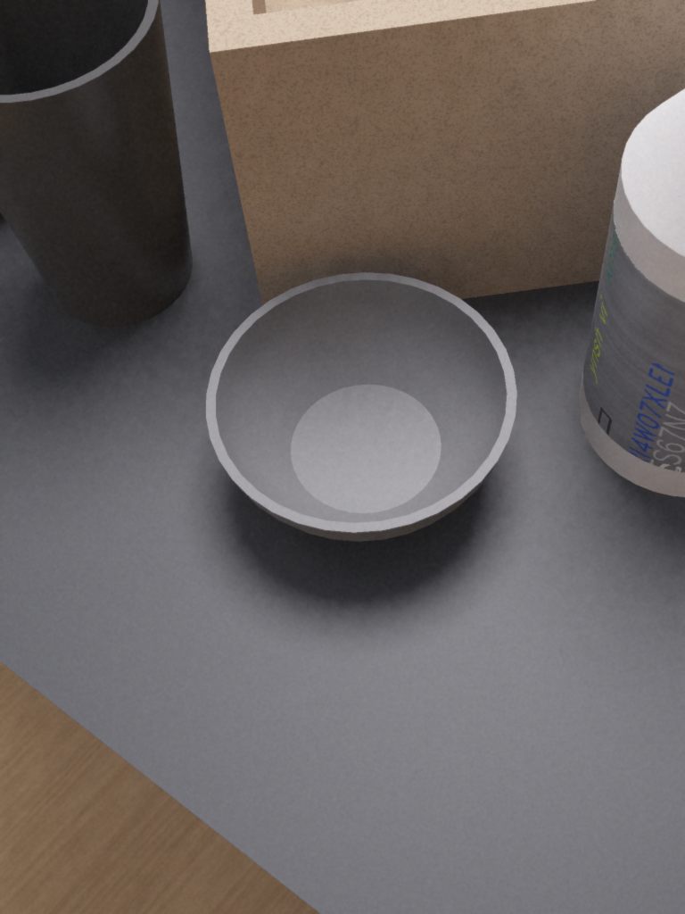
### Measure how far the bowl @ (361,405) and point (626,375) are from each other. I need it in mm. Return JSON.
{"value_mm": 94}

### Distance from camera to point (513,498): does it exceed 880mm? Return JSON.
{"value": false}

### depth from camera for the bowl @ (361,405)
I need it in mm. Return JSON.
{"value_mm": 389}

### How far away does point (651,95) sit from the point where this was shot (mm)? Return JSON.
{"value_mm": 342}

### What's the range from the camera to point (285,658) (mm)? Return JSON.
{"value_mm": 349}

### Which has more distance from the camera: point (626,375) or point (325,410)? Return JSON.
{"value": "point (325,410)"}

### Can you measure point (325,410) to point (285,658) (mm)? Return JSON.
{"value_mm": 87}

